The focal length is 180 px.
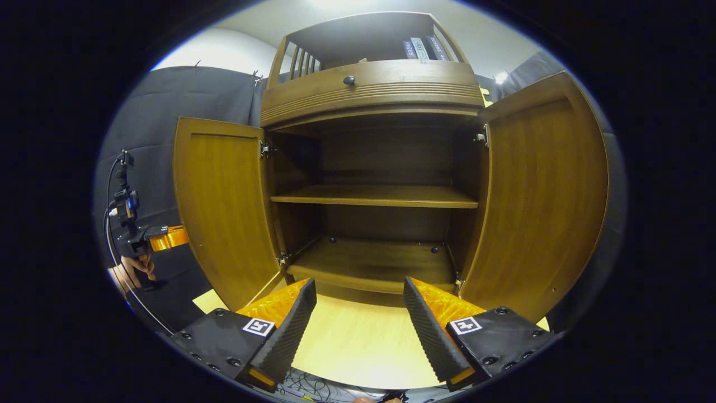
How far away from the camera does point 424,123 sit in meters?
0.479

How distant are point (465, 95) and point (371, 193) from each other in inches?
14.30

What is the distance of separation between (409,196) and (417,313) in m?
0.349

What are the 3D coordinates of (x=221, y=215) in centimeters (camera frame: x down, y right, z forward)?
(2.5, -31.8, 32.3)

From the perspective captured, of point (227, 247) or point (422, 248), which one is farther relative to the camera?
point (422, 248)

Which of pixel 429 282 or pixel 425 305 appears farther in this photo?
pixel 429 282

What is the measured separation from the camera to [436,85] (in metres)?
0.268

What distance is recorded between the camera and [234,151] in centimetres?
33.8

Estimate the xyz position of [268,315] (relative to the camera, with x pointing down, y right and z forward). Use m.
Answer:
(0.074, -0.054, 0.077)

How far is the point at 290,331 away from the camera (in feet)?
0.229

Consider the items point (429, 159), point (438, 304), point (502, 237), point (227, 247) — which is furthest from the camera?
point (429, 159)

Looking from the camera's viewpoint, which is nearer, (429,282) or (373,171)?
(429,282)

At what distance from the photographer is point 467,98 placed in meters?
0.255

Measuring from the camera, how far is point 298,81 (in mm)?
349

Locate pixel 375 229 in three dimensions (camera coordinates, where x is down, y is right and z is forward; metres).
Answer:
(0.117, 0.073, 0.781)

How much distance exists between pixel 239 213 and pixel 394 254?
1.784ft

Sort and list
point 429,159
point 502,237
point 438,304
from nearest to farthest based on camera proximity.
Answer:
point 438,304 → point 502,237 → point 429,159

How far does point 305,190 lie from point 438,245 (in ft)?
1.903

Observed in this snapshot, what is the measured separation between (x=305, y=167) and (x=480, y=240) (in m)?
0.619

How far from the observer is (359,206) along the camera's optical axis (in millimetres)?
769

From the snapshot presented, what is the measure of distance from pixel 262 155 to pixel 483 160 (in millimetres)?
542

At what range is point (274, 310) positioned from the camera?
0.276 ft

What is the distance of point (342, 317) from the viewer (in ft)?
1.427
